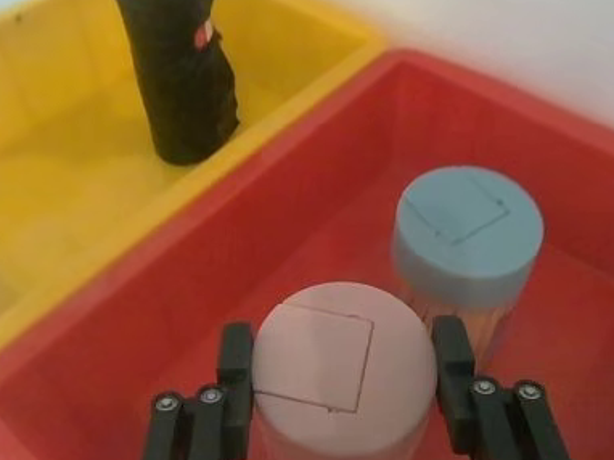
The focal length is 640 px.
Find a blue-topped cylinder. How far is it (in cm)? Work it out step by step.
Location: (465, 240)
Endpoints: (395, 225), (523, 286)
Apparent size = √((523 − 395)² + (286 − 225)²) = 142 px
Physical size ≈ 4.6 cm
Depth = focal length × physical size / apparent size = 640 × 4.6 / 142 = 20.7 cm
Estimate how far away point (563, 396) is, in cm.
25.5
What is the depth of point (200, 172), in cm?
24.8
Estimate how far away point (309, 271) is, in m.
0.30
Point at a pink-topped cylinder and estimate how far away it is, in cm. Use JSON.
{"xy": [338, 372], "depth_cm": 16.5}
